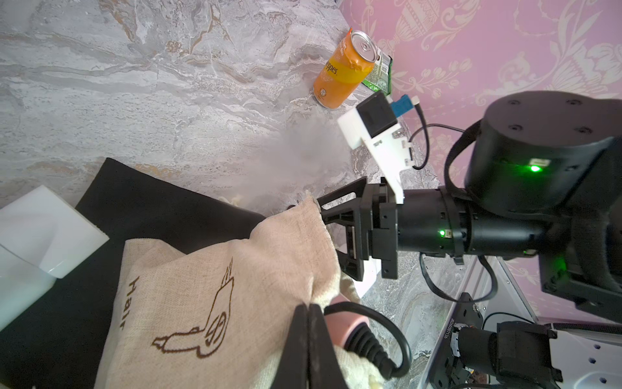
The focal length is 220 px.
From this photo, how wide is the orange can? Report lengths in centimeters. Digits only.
6.1
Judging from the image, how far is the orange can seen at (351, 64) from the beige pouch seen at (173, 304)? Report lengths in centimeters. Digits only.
35.6
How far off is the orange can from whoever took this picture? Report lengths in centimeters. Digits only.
33.8
